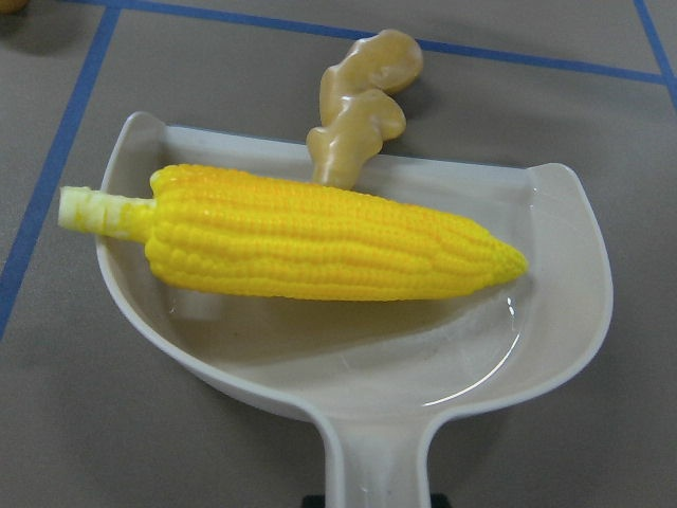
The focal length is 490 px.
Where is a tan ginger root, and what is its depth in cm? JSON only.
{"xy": [382, 64], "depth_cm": 29.0}
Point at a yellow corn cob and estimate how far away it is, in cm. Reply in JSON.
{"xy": [231, 232], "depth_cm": 18.0}
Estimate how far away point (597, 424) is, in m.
0.23
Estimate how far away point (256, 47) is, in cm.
31.9
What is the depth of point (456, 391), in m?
0.23
